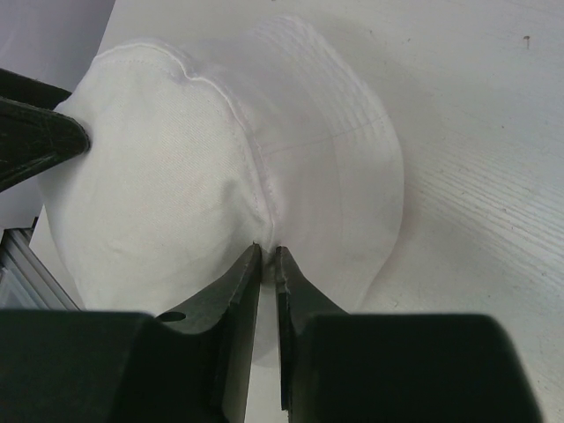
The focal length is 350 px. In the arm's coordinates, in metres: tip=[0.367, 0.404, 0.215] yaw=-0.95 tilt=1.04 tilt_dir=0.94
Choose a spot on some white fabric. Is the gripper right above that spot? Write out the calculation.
White fabric: pixel (243, 140)
Where the gripper would land: (267, 255)
Offset right in the image: about 0.000 m
Offset up in the image: about 0.045 m
Image right, in the arm's axes = (cos(yaw), sin(yaw)) = (cos(-0.95), sin(-0.95)) = (0.582, -0.813)
Image up, in the arm's axes = (-sin(yaw), cos(yaw)) = (0.813, 0.582)
Move = offset right * image right + offset up * image up = 0.000 * (0.582, -0.813) + 0.045 * (0.813, 0.582) = (0.037, 0.026) m
New position = tip + move = (0.367, 0.404) + (0.037, 0.026) = (0.404, 0.430) m
Length of the move = sqrt(0.037^2 + 0.026^2) = 0.045 m
Lined up (within 0.02 m)? 0.045 >= 0.02, so no
